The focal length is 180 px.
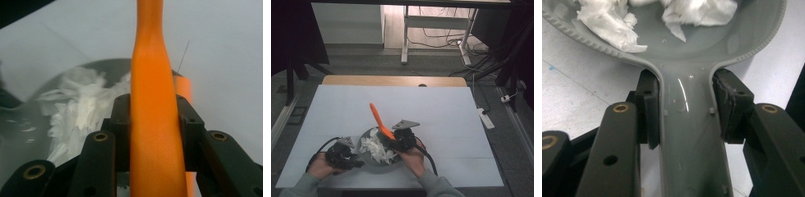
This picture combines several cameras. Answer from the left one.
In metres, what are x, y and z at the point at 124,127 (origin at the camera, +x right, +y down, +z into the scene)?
(-0.003, 0.013, 0.077)

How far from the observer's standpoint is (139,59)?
108 mm

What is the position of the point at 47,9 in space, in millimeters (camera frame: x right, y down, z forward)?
(-165, -175, 349)

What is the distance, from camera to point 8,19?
14.03 inches

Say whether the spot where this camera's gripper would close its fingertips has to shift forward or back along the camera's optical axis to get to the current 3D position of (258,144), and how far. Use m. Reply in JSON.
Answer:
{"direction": "forward", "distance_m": 0.035}

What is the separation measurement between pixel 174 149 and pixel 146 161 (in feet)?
0.042

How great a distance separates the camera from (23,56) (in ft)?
0.894

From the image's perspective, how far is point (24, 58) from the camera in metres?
0.270

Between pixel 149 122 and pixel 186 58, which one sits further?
pixel 186 58

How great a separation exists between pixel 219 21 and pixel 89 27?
196mm

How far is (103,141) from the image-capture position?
0.068 metres

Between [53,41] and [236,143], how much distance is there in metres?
0.292

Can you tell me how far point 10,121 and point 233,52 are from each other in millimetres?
258

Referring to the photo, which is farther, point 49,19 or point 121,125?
point 49,19

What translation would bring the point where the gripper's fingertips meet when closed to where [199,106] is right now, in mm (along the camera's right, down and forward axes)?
(58, 1, 64)

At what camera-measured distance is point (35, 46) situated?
0.929 ft

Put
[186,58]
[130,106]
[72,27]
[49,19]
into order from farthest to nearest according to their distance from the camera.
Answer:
[49,19] > [72,27] > [186,58] > [130,106]

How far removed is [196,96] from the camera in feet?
0.601

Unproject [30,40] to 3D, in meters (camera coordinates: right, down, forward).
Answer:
(-0.166, -0.096, 0.294)

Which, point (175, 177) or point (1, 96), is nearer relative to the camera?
point (175, 177)

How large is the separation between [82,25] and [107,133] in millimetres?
269

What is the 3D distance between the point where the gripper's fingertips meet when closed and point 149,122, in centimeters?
3.1

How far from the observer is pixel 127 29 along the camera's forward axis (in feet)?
0.881

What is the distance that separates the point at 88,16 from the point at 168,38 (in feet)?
0.505

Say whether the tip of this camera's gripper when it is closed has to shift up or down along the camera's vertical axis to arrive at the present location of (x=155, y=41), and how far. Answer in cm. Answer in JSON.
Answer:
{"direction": "up", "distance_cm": 4.4}

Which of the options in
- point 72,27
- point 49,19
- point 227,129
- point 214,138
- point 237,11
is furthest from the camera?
point 49,19

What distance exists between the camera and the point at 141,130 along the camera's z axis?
8.0 cm
